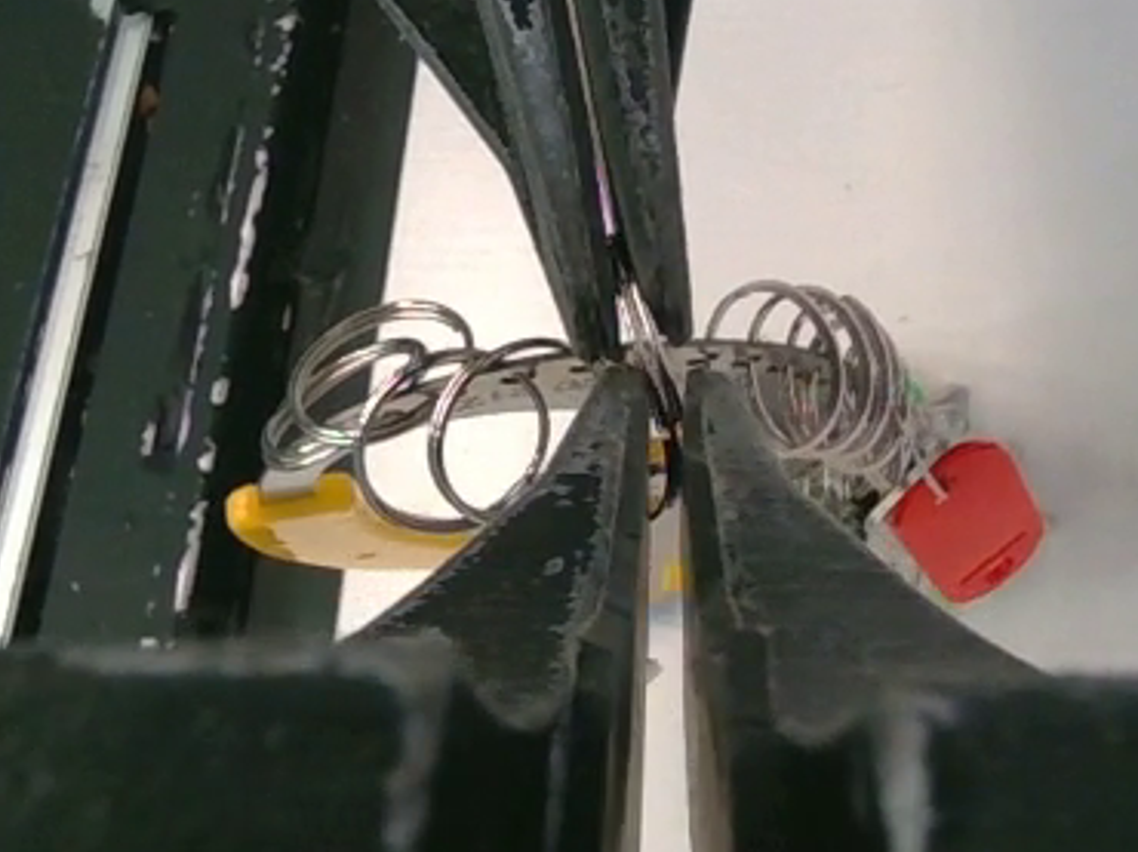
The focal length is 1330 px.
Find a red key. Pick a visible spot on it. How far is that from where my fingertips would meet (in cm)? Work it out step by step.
Where the fingertips would meet: pixel (665, 399), depth ≈ 14.9 cm
Red key: pixel (964, 521), depth ≈ 26.9 cm
Forward = object depth - fingertip depth = 26.9 - 14.9 = 12.0 cm
Right of the fingertips ≈ 5.9 cm
Down from the fingertips ≈ 3.9 cm
Total distance = √(forward² + right² + down²) = √(12.0² + 5.9² + 3.9²) = 13.9 cm
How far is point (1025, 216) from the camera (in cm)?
32.0
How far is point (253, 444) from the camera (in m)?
0.353
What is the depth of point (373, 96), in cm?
38.9
